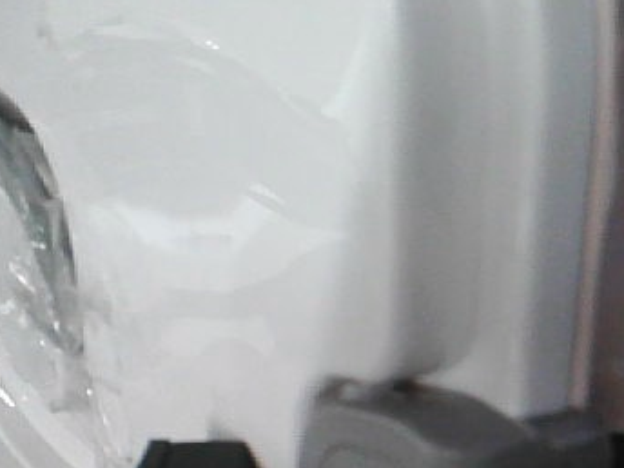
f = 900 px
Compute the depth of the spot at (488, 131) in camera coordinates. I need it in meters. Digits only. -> 0.086
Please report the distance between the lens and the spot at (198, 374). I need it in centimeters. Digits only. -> 12.1
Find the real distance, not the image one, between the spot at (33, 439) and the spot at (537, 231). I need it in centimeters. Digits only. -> 16.0
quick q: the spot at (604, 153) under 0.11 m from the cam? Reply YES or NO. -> YES
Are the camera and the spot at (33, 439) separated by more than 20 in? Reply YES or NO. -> NO
